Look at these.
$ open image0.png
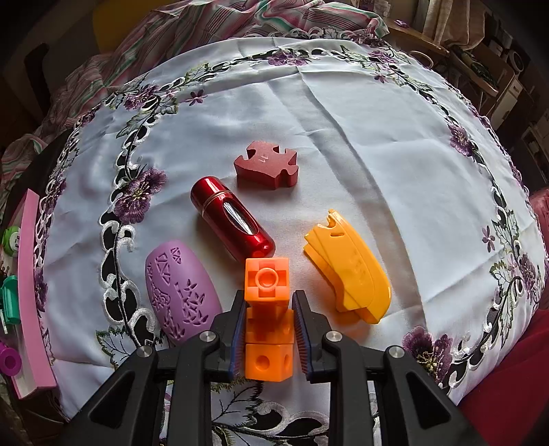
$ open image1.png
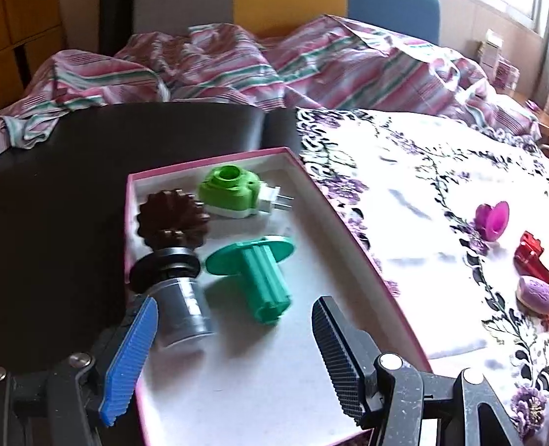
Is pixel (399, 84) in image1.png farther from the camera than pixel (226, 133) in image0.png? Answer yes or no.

yes

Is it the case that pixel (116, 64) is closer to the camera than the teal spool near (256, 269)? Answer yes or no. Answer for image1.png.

no

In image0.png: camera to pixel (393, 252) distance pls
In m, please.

0.132

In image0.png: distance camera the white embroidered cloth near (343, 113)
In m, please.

0.184

